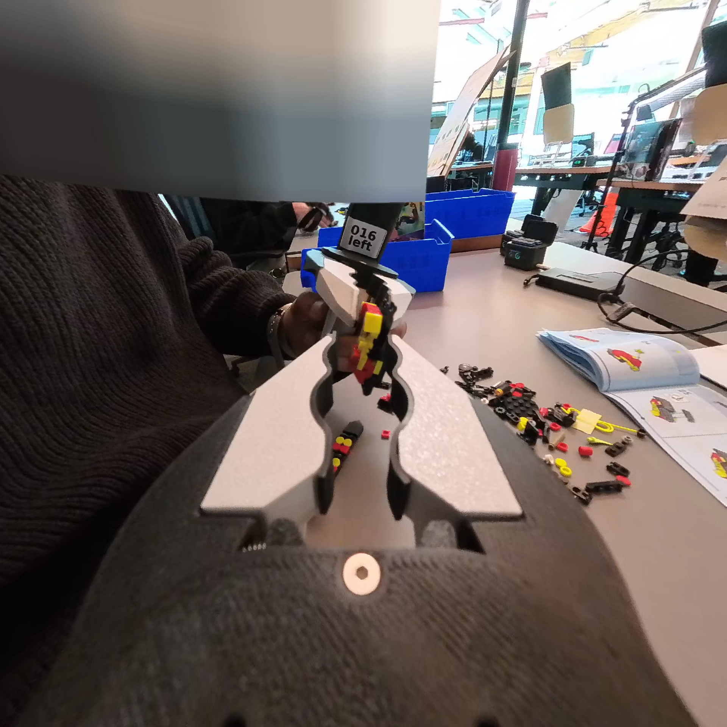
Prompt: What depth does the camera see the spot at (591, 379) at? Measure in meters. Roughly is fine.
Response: Looks like 0.34m.

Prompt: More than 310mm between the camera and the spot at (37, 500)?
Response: no

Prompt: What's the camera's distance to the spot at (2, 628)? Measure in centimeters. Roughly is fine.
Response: Maybe 14cm.

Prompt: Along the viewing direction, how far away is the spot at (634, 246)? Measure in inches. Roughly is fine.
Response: The spot at (634, 246) sits about 80in away.

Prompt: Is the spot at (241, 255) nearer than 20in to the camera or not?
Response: no

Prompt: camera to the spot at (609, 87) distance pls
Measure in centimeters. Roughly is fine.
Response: 447cm from the camera.

